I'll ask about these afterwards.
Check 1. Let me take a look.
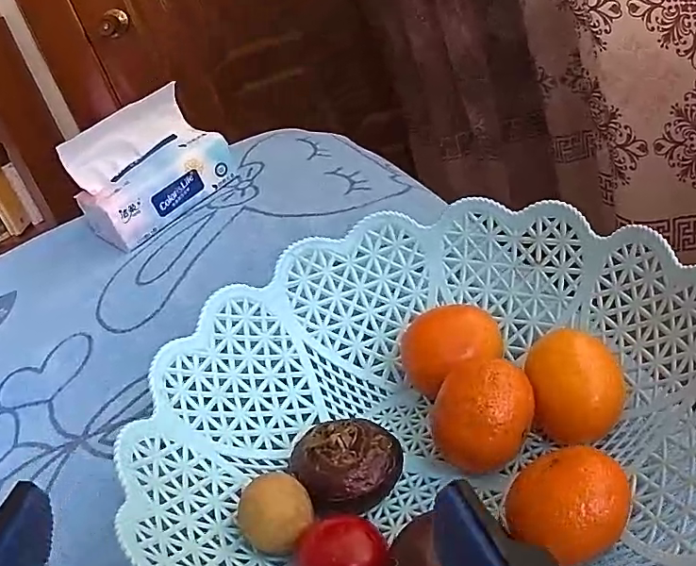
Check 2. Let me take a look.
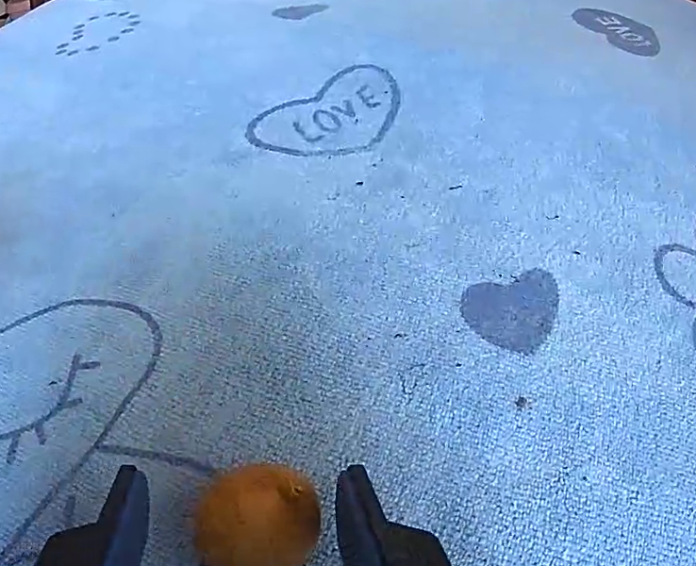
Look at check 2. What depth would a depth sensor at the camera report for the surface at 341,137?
Approximately 24.1 cm.
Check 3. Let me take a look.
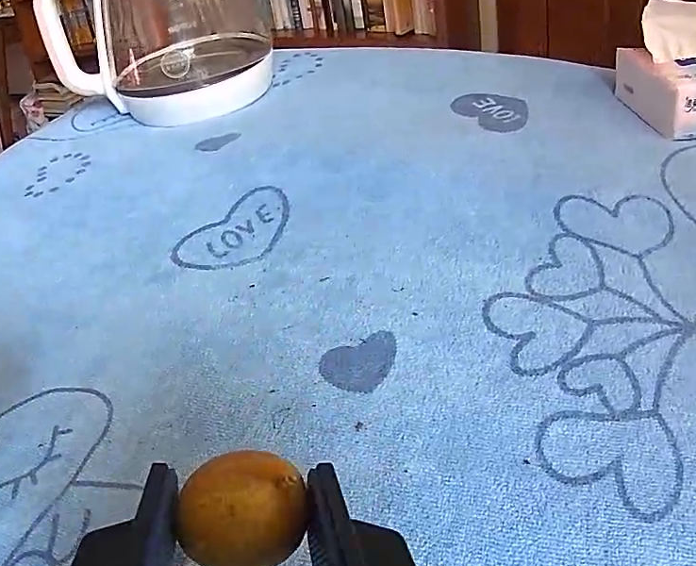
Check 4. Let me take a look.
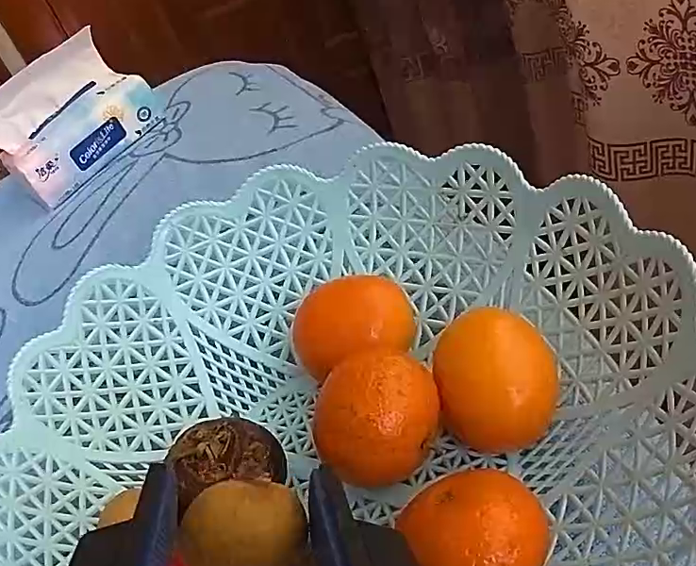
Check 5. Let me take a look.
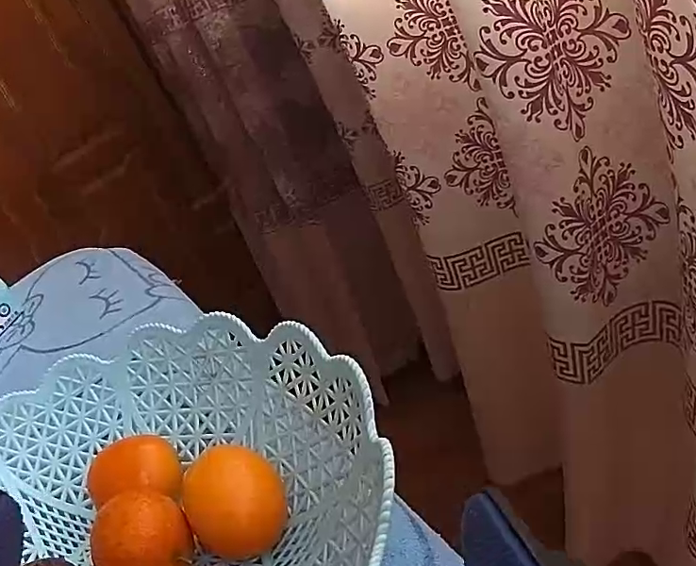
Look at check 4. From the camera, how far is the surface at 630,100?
56.2 cm or so.
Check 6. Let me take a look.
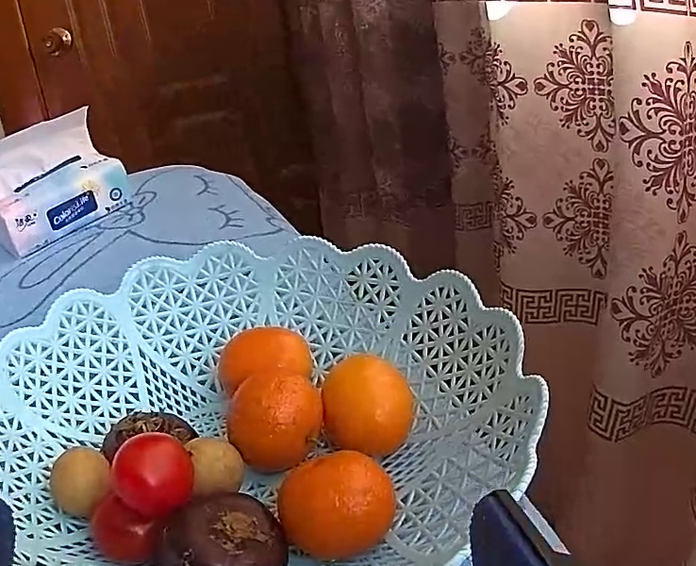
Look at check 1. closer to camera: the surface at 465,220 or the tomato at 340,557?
That's the tomato at 340,557.
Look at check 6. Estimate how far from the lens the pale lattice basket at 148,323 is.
The camera is 27.3 cm from the pale lattice basket at 148,323.
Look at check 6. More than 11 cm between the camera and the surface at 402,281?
yes
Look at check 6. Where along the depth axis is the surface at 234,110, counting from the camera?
137.3 cm or so.
